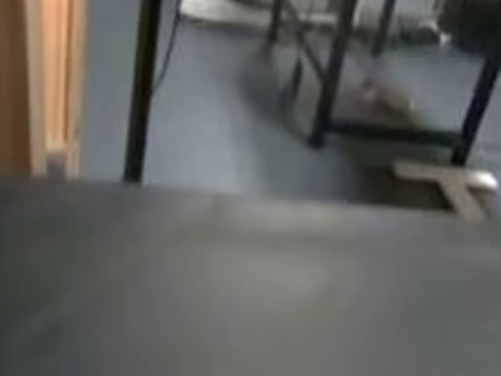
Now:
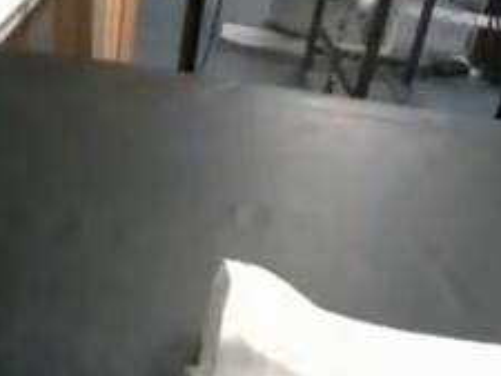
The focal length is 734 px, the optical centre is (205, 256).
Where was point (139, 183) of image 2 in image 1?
out of view
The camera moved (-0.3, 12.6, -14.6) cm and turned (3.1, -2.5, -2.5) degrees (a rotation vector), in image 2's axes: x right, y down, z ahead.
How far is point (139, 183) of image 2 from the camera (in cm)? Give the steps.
Match in image 1: out of view, so can't triangulate
Estimated depth ≈ 41.0 cm
